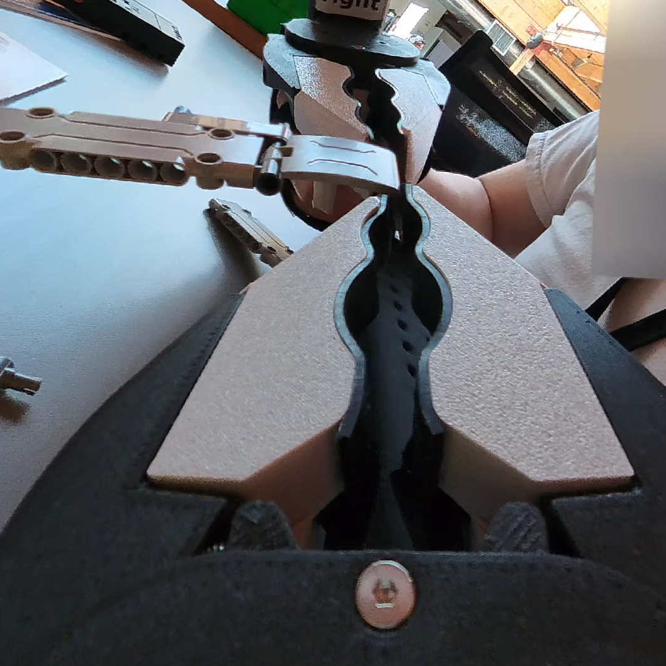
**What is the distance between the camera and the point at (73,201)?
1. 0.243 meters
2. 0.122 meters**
1

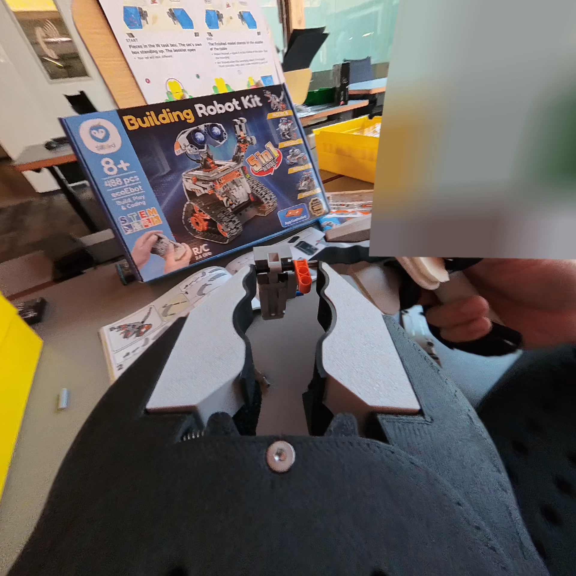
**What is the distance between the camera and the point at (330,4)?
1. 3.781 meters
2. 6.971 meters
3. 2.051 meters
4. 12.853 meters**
1

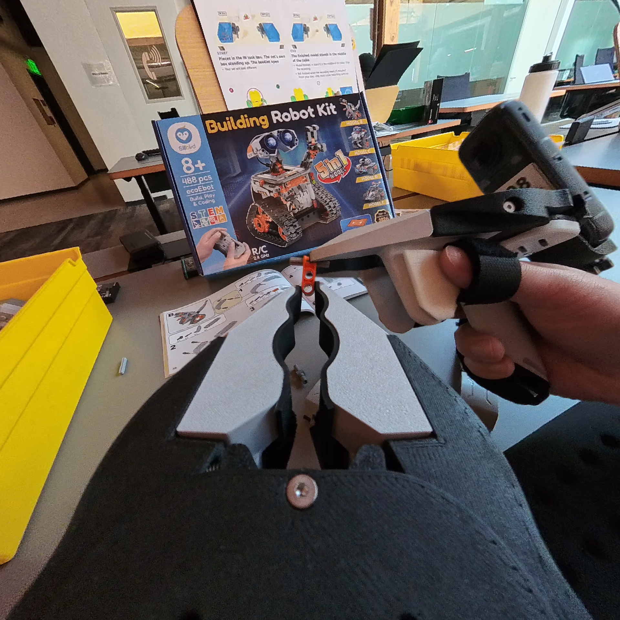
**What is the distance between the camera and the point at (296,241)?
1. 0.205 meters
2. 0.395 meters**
2

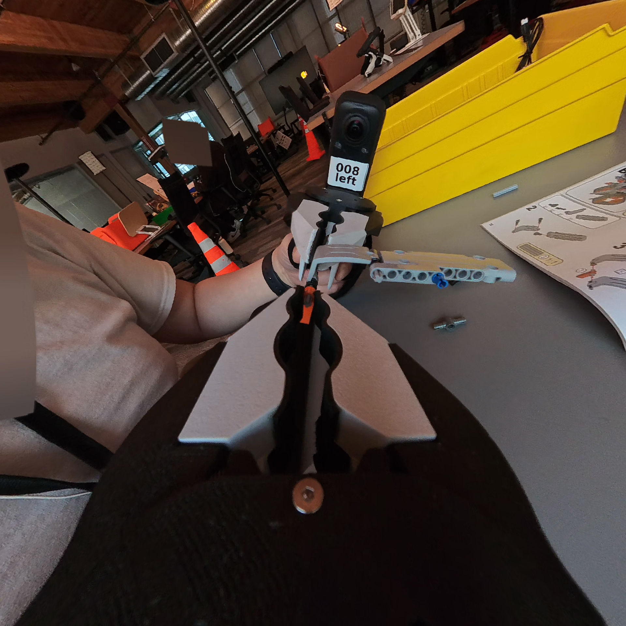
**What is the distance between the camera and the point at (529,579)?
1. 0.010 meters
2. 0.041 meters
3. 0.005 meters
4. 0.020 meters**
2

